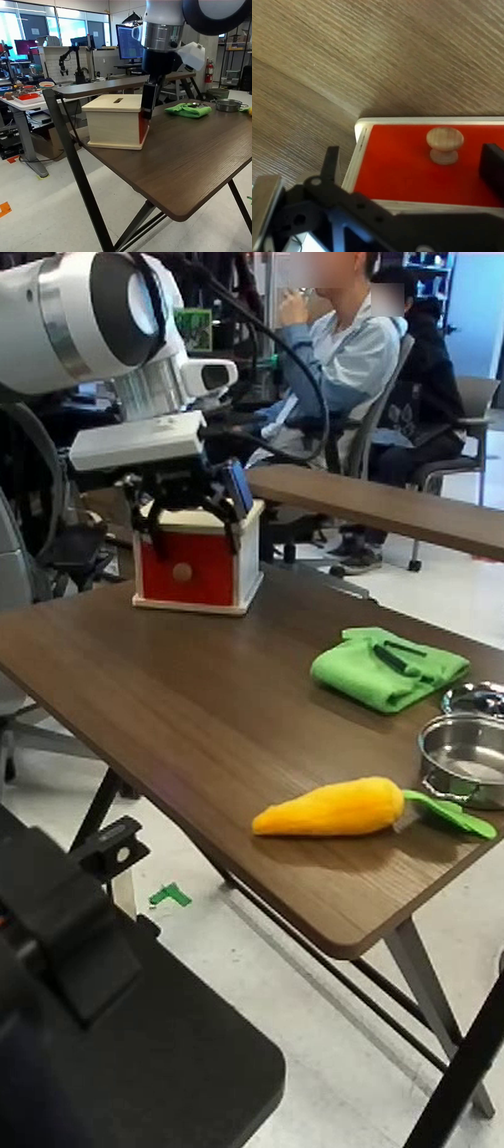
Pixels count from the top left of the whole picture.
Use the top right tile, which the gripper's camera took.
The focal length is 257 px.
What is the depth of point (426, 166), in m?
0.173
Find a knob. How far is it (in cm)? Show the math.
Position in the image: (444, 139)
Opposite edges: (444, 127), (444, 165)
Size in pixels = 165 - 127 = 38 px
Real size ≈ 2.7 cm
Distance = focal length · real size / size in pixels = 257 · 2.7 / 38 = 18.3 cm
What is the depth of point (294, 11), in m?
0.212
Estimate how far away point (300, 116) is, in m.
0.261
